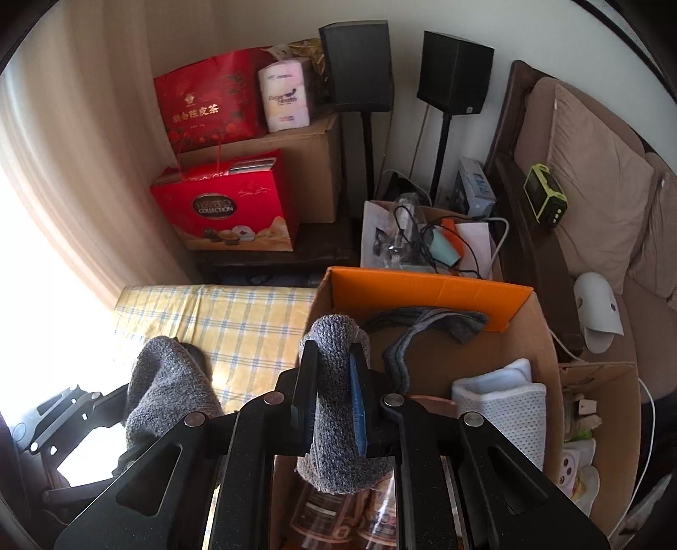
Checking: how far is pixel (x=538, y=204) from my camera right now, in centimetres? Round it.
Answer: 42 cm
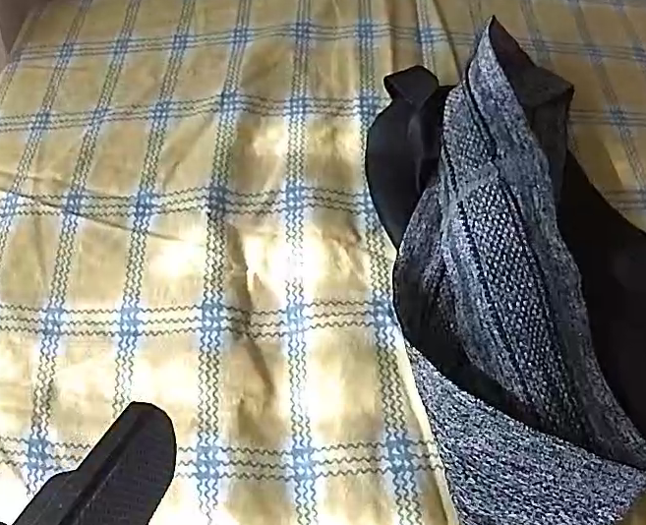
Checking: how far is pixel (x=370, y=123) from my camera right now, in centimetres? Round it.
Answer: 24 cm
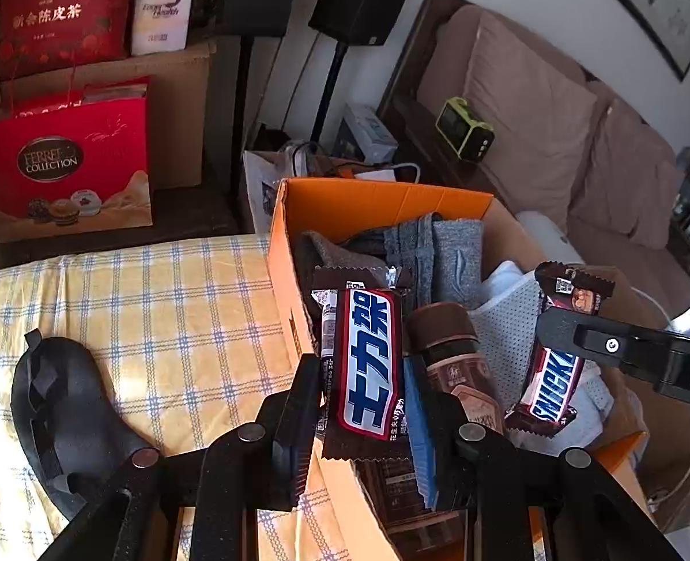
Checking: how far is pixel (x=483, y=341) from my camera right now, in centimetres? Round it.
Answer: 30 cm
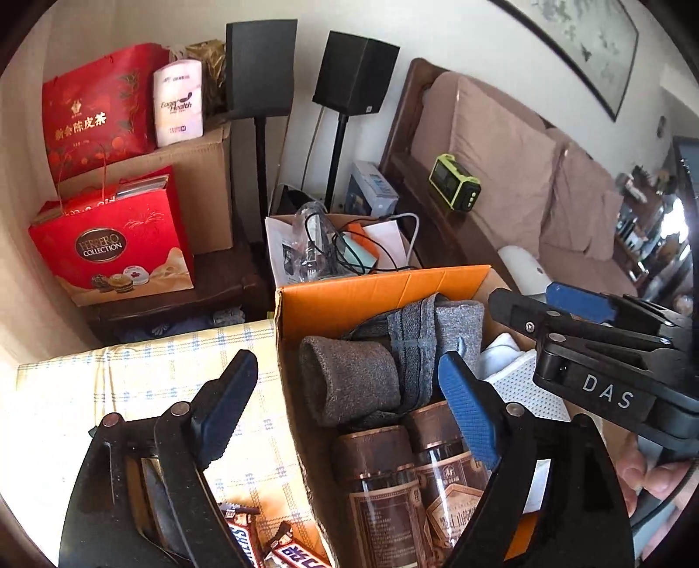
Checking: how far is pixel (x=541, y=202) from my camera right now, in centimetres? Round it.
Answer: 78 cm
